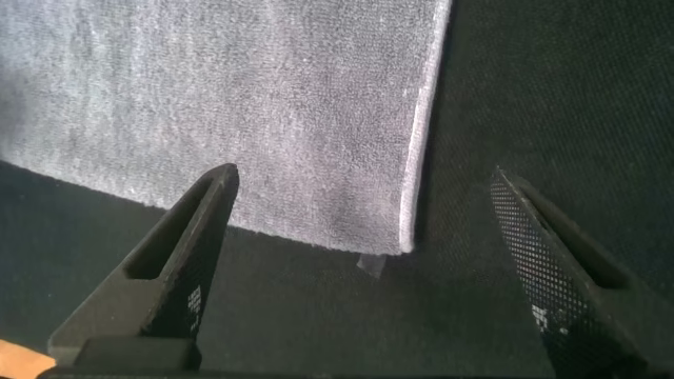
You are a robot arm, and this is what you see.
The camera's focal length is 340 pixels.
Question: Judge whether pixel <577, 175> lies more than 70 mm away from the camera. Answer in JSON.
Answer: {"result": true}

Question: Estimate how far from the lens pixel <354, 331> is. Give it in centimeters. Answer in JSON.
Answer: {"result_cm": 19.8}

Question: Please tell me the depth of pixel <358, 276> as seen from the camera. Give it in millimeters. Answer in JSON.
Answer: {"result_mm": 189}

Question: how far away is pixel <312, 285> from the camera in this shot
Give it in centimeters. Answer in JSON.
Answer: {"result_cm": 19.8}

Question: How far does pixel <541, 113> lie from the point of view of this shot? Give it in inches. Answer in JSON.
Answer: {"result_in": 5.8}

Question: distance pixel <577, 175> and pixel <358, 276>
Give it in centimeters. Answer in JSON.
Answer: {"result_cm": 11.6}

